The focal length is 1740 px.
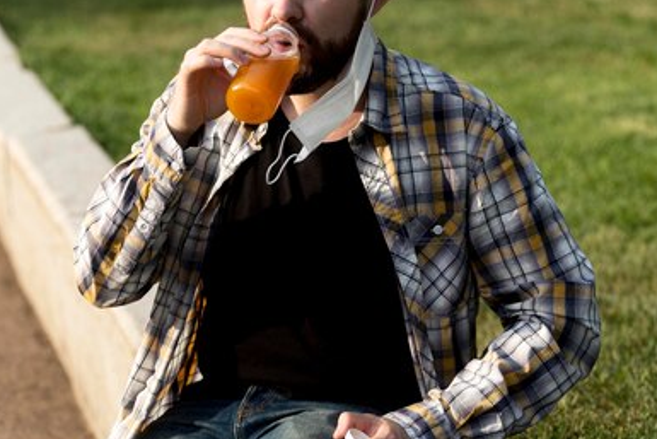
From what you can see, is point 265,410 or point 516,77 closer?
point 265,410

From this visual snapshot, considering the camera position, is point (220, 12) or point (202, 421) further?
point (220, 12)

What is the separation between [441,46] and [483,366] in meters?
5.49

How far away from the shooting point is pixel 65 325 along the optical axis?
17.0ft

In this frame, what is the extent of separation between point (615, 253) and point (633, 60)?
9.39 feet

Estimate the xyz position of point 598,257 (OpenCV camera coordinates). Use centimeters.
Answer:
(82, 11, 536)

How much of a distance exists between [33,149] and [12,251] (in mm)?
503

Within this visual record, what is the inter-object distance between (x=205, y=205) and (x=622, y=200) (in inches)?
115

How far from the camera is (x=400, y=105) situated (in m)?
3.16

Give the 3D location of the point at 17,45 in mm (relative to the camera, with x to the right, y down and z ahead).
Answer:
(-1508, -845, 8406)

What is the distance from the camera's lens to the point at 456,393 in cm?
305

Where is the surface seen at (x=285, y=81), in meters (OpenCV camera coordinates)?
(-0.07, -0.23, 2.93)

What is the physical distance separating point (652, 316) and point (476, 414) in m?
1.88

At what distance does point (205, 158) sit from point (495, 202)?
53 cm

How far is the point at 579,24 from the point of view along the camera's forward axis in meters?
8.90

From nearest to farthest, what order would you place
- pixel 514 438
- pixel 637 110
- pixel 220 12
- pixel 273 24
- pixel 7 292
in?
pixel 273 24 < pixel 514 438 < pixel 7 292 < pixel 637 110 < pixel 220 12

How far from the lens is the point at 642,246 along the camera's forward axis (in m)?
5.43

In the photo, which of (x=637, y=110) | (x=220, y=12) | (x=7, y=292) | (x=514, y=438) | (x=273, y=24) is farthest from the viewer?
(x=220, y=12)

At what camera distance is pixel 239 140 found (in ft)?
10.4

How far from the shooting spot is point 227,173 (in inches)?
124

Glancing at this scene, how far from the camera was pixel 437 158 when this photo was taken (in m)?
3.14

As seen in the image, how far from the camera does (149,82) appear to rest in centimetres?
772

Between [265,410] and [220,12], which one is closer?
[265,410]
